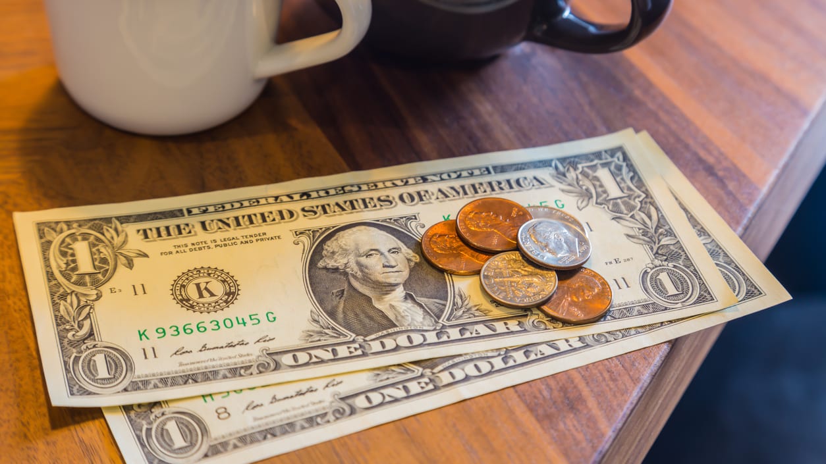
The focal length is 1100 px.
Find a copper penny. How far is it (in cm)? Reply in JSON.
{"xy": [491, 224], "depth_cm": 27.0}
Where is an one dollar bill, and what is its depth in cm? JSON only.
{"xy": [326, 279], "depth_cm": 25.5}
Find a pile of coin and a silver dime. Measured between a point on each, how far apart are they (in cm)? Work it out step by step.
Pile of coin: pixel (522, 258), depth ≈ 26.1 cm
Silver dime: pixel (517, 281), depth ≈ 25.6 cm
Gap across the image ≈ 0.6 cm
Depth gap = 26.1 − 25.6 = 0.5 cm
Total distance = √(gap across the image² + depth gap²) = √(0.6² + 0.5²) = 0.8 cm
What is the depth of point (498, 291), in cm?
25.5
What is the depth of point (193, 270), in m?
0.252
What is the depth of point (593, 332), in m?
0.253
